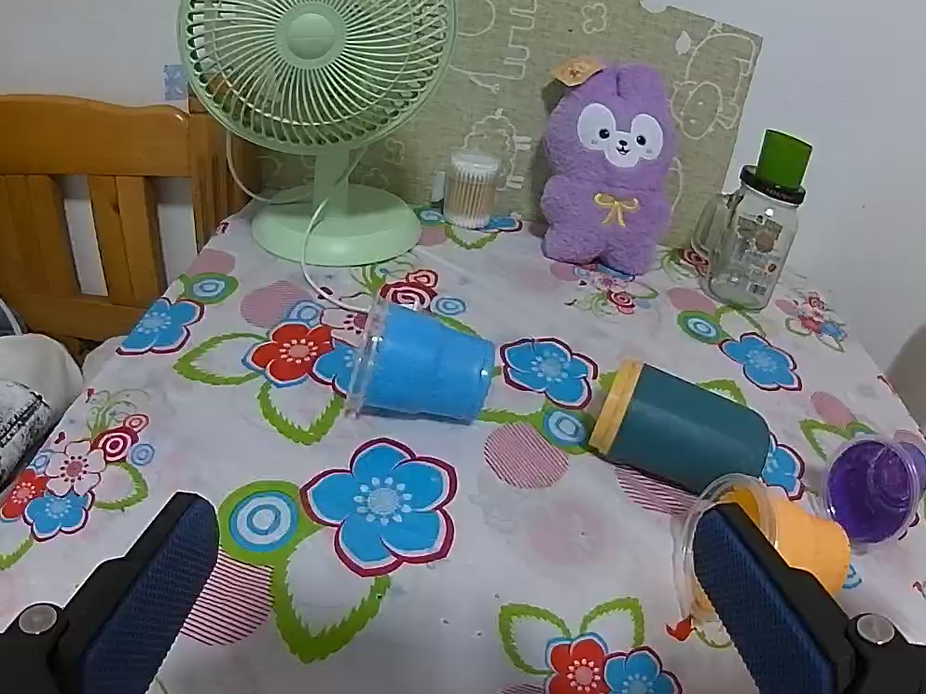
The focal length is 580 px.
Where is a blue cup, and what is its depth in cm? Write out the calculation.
Position in the image: (418, 367)
Edge pixels: (357, 354), (488, 392)
Apparent size = √((488 − 357)² + (392 − 354)²) = 136 px
Real size ≈ 8.1 cm
Depth = focal length × real size / apparent size = 580 × 8.1 / 136 = 34.5 cm
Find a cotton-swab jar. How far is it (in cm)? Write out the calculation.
Position in the image: (475, 173)
Edge pixels: (465, 228), (476, 150)
Apparent size = √((476 − 465)² + (228 − 150)²) = 79 px
Real size ≈ 8.7 cm
Depth = focal length × real size / apparent size = 580 × 8.7 / 79 = 63.9 cm
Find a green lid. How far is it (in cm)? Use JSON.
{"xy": [785, 156], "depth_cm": 47.3}
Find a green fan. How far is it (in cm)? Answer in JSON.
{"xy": [319, 13], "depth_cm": 35.9}
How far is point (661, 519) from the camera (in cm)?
31.5
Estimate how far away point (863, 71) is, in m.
0.53
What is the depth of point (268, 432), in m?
0.34
